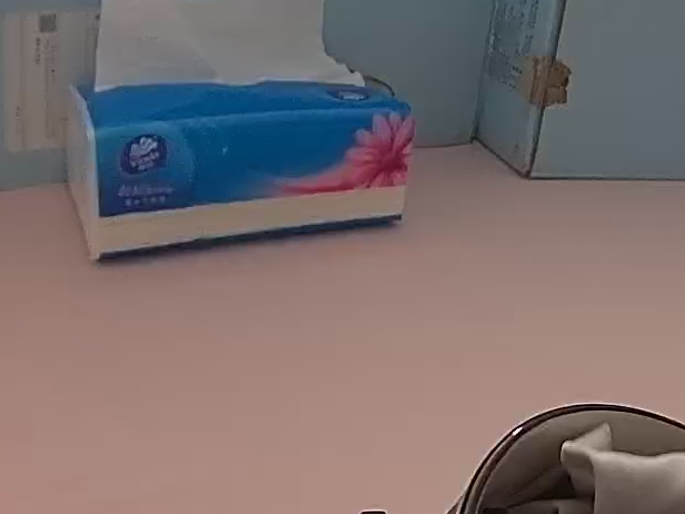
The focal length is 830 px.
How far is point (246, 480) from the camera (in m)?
0.25
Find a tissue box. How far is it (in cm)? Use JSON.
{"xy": [161, 162], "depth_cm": 33.5}
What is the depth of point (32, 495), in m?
0.23
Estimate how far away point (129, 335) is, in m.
0.31
